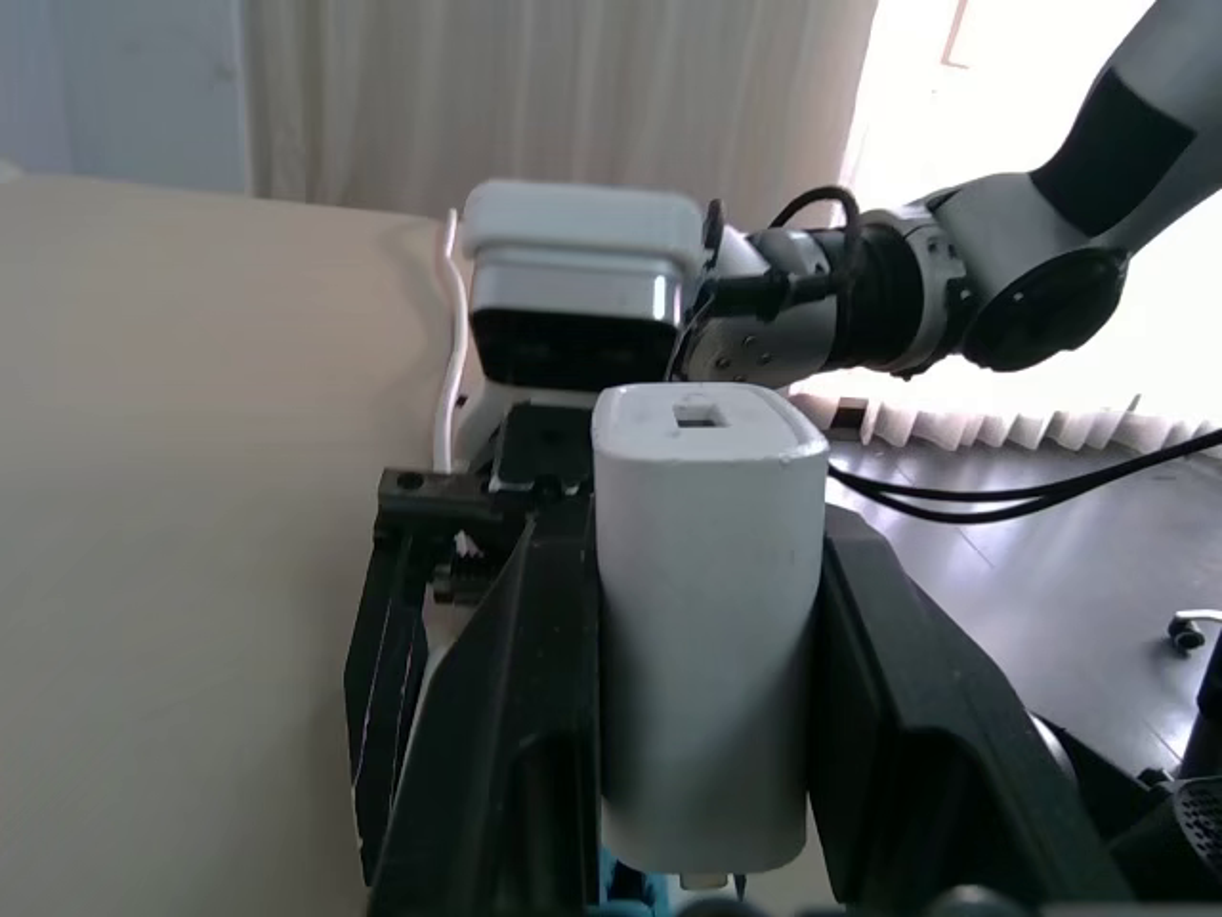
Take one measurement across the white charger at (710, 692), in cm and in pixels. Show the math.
Actual size ≈ 5.3 cm
Edges: (710, 383), (710, 881)
Size in the image = 881 − 383 = 498 px
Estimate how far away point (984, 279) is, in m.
0.282
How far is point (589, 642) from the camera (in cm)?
6.6
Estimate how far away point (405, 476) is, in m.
0.185
